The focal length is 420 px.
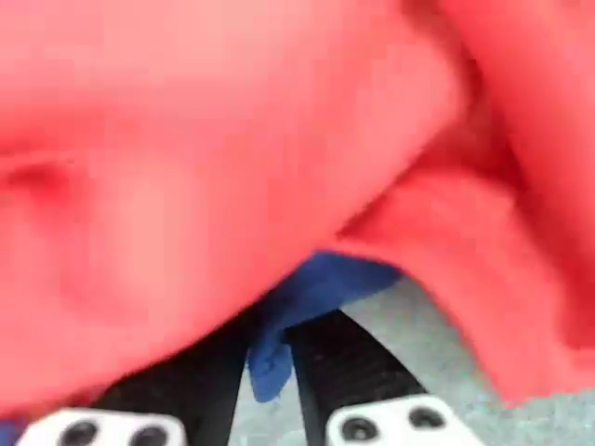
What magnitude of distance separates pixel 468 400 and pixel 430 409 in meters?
0.083

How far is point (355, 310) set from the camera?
13.6 cm

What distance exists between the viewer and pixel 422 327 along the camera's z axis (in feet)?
0.454

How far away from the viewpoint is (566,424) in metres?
0.147

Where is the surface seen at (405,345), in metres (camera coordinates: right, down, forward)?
(0.039, 0.041, 0.140)

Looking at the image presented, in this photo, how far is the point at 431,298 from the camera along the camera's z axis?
0.136m

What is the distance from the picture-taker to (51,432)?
70 mm

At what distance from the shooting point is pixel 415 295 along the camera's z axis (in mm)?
135

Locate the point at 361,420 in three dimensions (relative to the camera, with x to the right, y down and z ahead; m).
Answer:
(0.013, 0.035, 0.075)

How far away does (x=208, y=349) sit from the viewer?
0.098 m

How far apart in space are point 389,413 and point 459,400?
85mm

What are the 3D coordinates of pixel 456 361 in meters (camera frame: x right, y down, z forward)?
(0.056, 0.047, 0.141)

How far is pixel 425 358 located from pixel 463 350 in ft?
0.041

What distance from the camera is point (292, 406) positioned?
144 millimetres

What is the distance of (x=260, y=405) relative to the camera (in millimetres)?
145
